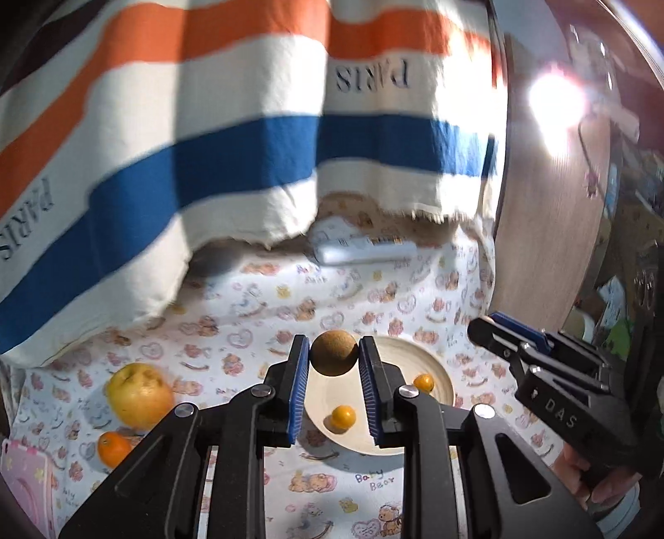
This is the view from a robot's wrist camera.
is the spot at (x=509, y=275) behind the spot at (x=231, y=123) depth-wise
Yep
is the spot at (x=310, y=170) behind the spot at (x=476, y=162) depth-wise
Nope
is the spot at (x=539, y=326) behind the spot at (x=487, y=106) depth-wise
Yep
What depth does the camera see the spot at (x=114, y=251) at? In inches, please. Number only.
5.1
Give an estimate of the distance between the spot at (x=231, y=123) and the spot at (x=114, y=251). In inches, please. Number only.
5.4
